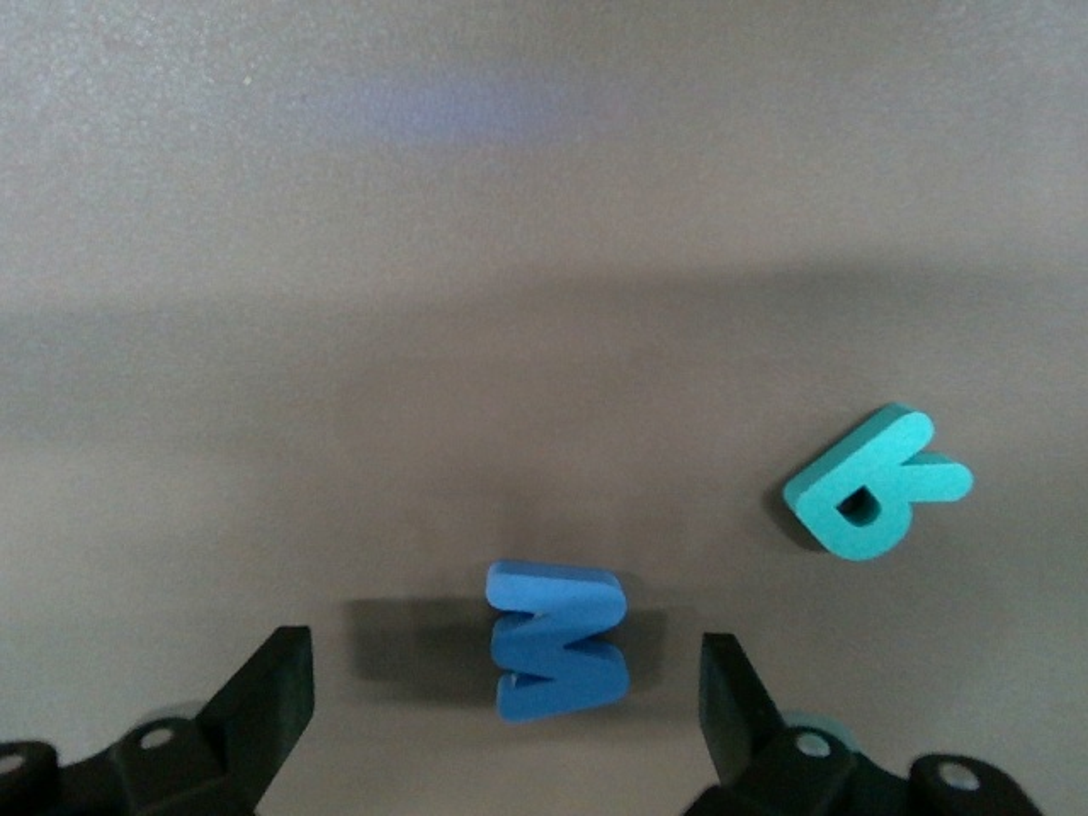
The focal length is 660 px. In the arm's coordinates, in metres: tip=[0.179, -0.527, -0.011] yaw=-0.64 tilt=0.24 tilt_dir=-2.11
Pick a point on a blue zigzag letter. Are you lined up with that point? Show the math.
Blue zigzag letter: at (561, 672)
Going straight down, the gripper lands at: (508, 664)
Gap right in the image ≈ 0.013 m
Gap up in the image ≈ 0.006 m
Image right, in the arm's axes = (cos(yaw), sin(yaw)) = (cos(-0.64), sin(-0.64)) = (0.802, -0.597)
Image up, in the arm's axes = (-sin(yaw), cos(yaw)) = (0.597, 0.802)
Move = gap right × image right + gap up × image up = 0.013 × (0.802, -0.597) + 0.006 × (0.597, 0.802) = (0.014, -0.003) m
New position = tip + move = (0.179, -0.527) + (0.014, -0.003) = (0.193, -0.530) m
Distance to move = √(0.014² + (-0.003)²) = 0.014 m
Lined up (within 0.02 m)? 0.014 < 0.02, so yes
